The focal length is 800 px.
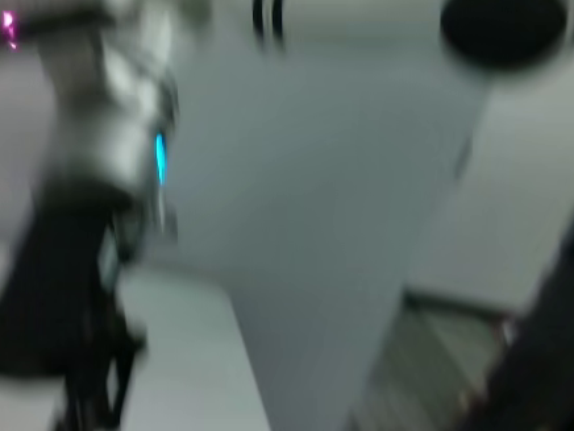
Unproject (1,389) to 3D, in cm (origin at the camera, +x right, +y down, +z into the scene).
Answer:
(-18.0, 11.0, 50.0)

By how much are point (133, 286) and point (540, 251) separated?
73.03 inches

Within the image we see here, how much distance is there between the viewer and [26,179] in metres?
0.719

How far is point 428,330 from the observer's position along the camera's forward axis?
7.471ft

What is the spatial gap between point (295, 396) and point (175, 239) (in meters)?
0.248

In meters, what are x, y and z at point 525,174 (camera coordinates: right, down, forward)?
(0.636, -0.108, 2.190)

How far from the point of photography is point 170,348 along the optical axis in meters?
0.605

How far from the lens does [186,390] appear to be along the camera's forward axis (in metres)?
0.562

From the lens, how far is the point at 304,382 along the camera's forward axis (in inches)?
34.99

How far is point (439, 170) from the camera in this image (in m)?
0.810

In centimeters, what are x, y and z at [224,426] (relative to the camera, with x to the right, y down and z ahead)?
(-4.2, 14.3, 54.0)

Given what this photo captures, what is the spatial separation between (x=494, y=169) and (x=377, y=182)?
1435mm

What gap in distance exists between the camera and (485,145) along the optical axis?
211.6cm

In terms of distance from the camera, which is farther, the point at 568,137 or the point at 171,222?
the point at 568,137

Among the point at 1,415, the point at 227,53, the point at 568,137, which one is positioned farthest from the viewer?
the point at 568,137

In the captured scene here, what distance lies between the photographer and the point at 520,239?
2288 millimetres

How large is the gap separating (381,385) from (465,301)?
0.522 meters

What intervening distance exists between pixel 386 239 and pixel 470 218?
143.6 cm

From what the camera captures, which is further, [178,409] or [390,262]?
[390,262]

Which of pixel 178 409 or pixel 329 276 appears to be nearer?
pixel 178 409

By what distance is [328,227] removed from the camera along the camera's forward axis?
2.649ft

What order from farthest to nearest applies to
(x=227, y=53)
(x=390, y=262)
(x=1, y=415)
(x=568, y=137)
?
1. (x=568, y=137)
2. (x=390, y=262)
3. (x=227, y=53)
4. (x=1, y=415)

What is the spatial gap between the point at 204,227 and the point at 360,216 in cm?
15.8
